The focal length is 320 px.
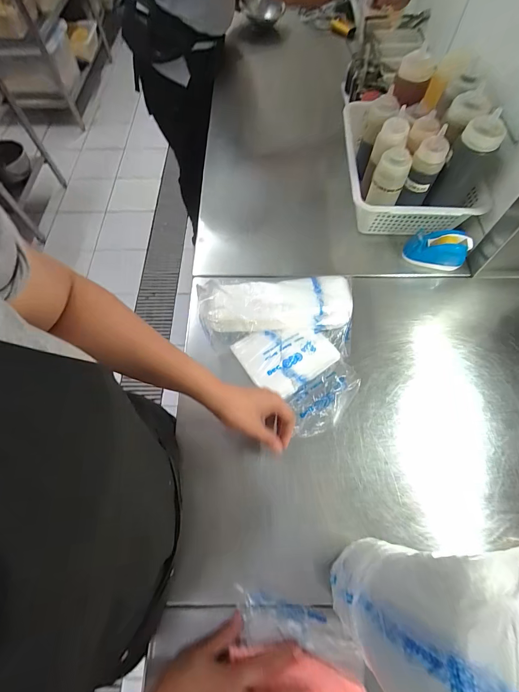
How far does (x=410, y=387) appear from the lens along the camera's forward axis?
57.2 centimetres

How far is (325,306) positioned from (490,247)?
346mm

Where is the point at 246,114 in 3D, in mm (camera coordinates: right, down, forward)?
(-38, -728, 1009)

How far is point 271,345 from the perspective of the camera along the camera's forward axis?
593 mm

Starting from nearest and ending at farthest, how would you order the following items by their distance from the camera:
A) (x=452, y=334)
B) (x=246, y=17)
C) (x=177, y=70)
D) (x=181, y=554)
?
(x=181, y=554) < (x=452, y=334) < (x=177, y=70) < (x=246, y=17)

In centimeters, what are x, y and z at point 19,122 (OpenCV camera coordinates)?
(-144.1, -134.9, 194.3)

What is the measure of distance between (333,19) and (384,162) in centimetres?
92.4

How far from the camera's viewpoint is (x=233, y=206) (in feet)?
2.987

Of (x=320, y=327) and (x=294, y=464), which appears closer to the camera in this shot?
(x=294, y=464)

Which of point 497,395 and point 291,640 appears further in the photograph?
point 497,395

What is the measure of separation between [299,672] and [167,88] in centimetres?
147.6

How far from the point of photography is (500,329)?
616 millimetres

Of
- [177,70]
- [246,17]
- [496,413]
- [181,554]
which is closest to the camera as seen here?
[181,554]

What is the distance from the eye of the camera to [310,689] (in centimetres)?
39.4

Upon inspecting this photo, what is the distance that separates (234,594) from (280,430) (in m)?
0.228

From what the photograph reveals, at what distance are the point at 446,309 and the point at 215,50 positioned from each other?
1041mm

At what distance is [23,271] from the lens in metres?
0.246

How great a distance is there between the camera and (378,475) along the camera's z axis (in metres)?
0.510

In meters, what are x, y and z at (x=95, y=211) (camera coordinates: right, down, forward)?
(-1.084, -0.888, 2.133)

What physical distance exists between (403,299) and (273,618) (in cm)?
57.4

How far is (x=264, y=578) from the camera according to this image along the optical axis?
456 millimetres

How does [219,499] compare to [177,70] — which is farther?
[177,70]

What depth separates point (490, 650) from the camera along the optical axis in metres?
0.184
